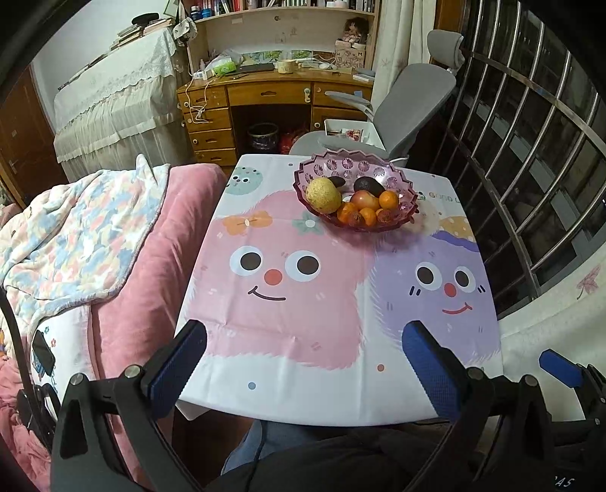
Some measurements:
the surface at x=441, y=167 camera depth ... 85.6cm
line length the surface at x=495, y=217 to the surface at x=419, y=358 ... 71.4cm
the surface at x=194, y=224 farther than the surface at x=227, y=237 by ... 23.6cm
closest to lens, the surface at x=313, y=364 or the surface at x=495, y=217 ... The surface at x=313, y=364
